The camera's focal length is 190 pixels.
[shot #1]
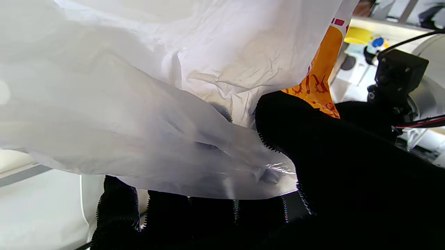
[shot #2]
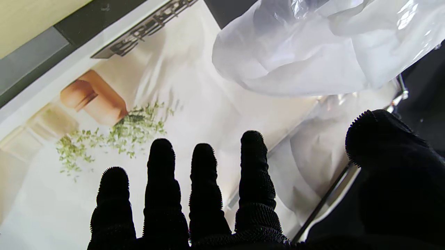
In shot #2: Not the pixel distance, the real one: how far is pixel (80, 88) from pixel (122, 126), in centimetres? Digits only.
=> 13.5
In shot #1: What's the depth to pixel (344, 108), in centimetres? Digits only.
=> 25.6
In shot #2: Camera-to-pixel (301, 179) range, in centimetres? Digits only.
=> 85.7
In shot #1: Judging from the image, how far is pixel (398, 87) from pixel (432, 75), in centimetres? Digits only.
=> 4.8
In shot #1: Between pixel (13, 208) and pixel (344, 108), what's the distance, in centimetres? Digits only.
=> 78.0
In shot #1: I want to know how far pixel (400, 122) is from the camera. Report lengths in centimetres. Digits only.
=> 23.6
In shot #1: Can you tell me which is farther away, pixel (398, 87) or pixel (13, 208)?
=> pixel (13, 208)
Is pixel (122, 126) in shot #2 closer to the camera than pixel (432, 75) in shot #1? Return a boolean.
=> false
